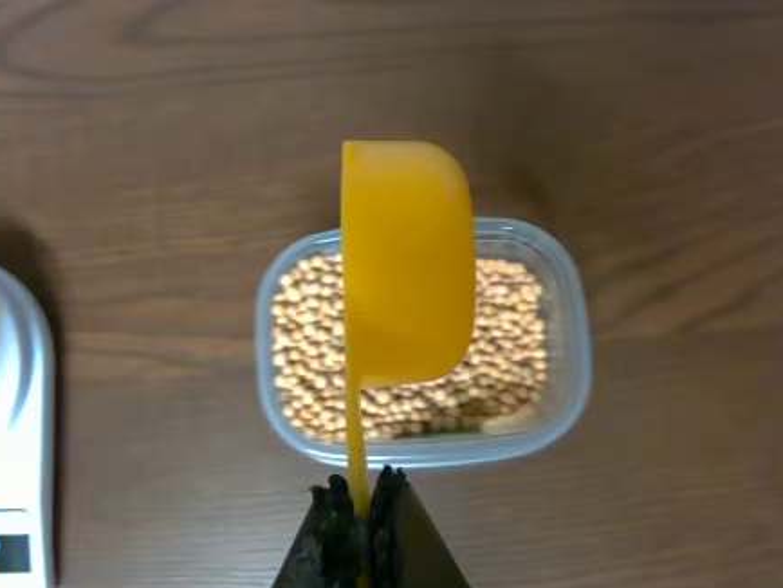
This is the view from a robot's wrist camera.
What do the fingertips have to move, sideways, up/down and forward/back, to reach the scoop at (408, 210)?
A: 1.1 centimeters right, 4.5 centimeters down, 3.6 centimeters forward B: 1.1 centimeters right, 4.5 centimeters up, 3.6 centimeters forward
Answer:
B
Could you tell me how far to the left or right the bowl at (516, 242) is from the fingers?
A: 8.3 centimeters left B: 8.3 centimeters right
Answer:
B
